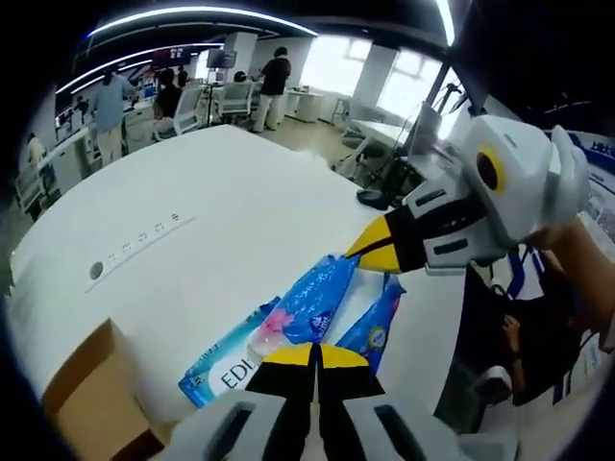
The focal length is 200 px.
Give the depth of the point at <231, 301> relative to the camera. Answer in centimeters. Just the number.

26.9

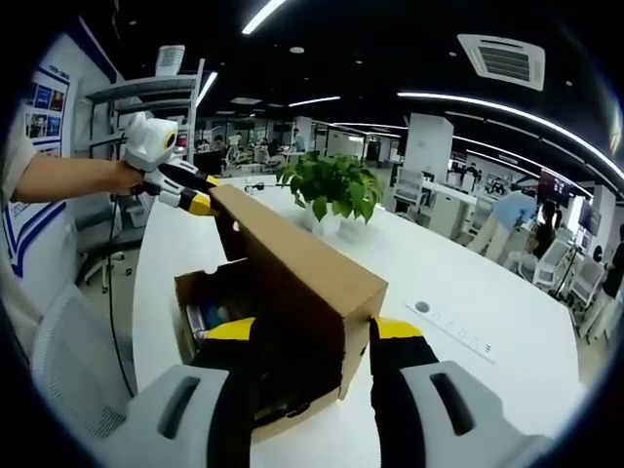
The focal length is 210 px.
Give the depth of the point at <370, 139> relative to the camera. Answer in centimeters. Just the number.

557.3

